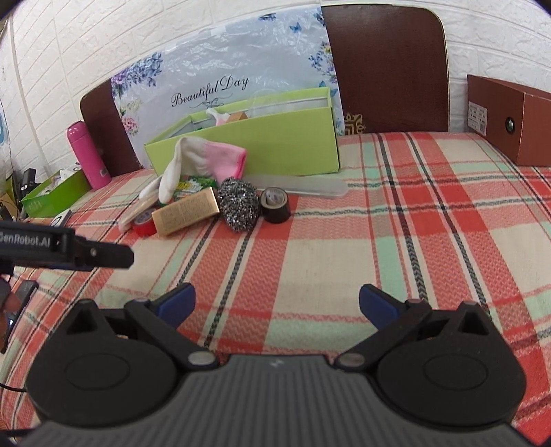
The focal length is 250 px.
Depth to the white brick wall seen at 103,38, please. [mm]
389
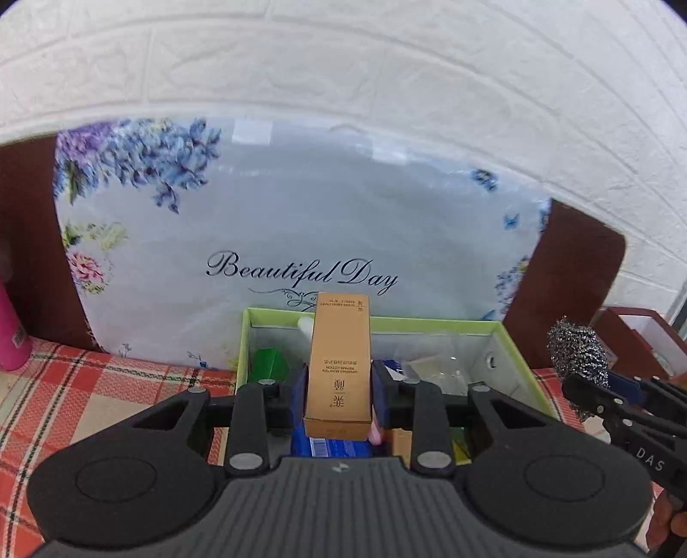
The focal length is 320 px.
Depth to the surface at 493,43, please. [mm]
197
